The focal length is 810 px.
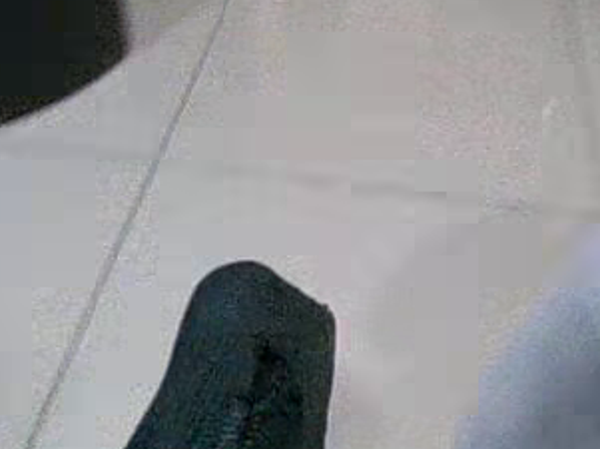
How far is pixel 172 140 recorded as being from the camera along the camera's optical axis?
1078 millimetres

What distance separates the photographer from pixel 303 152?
1062 mm

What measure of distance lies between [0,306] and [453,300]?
47.3 cm

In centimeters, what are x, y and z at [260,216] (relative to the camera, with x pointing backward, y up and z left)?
(-97.5, 0.8, 4.3)

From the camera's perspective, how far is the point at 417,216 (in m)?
0.975

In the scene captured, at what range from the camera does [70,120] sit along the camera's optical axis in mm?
1108

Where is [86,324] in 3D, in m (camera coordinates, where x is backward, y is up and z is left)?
(-0.869, -0.103, 0.214)

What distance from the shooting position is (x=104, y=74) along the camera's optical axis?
1.187 metres

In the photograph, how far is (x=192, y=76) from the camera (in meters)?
1.184

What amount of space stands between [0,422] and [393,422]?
362mm

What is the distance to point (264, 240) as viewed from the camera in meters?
0.947

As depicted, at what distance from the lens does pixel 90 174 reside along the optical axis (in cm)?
103.1

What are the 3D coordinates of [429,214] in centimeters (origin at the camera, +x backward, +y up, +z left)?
(-97.8, 1.1, -15.9)

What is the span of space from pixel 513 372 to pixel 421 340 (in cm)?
25.4

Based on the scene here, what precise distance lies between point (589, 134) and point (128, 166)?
0.617 m

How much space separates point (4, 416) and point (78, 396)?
6.5 cm

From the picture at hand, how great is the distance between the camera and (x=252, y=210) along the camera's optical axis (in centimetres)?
98.3
